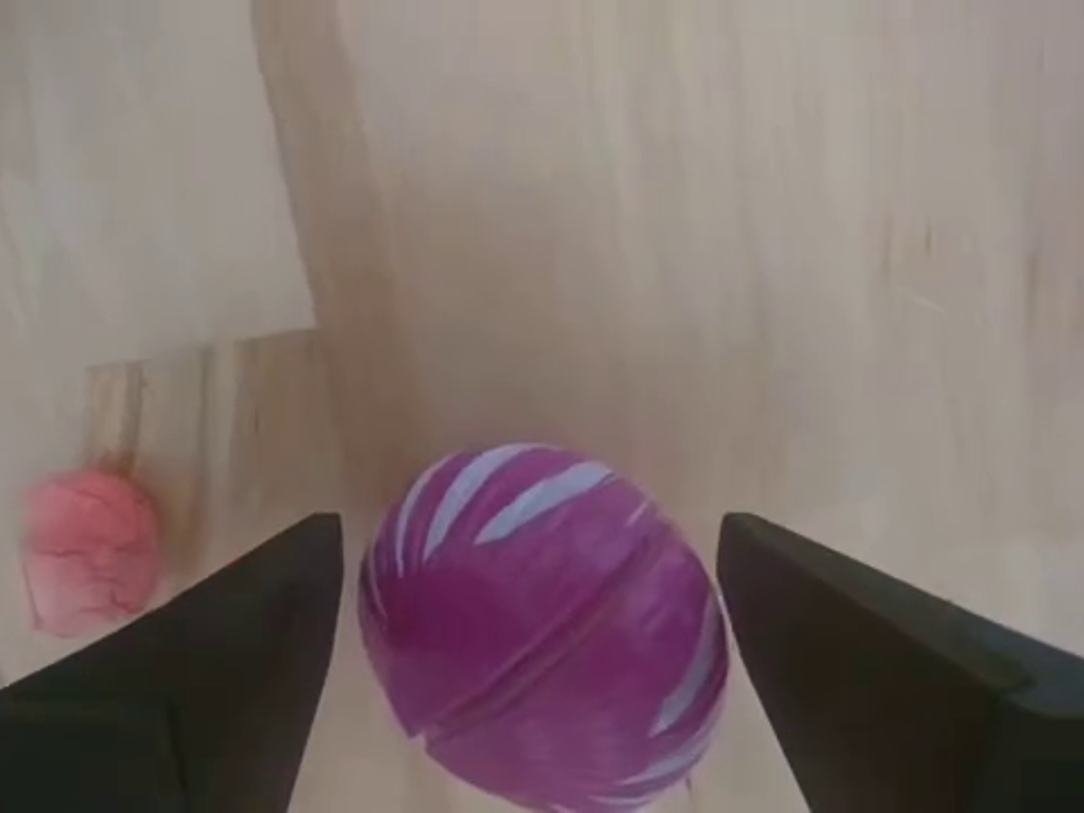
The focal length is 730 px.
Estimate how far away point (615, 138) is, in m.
0.120
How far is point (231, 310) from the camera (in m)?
0.126
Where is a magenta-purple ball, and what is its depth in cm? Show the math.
Pixel: (534, 622)
Opposite edges: (402, 500), (691, 766)
Span in pixels = sqrt((691 - 402)^2 + (766 - 500)^2) = 393 px
Actual span ≈ 5.4 cm
Depth = focal length * actual span / span in pixels = 730 * 5.4 / 393 = 10.0 cm
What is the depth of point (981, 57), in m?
0.118
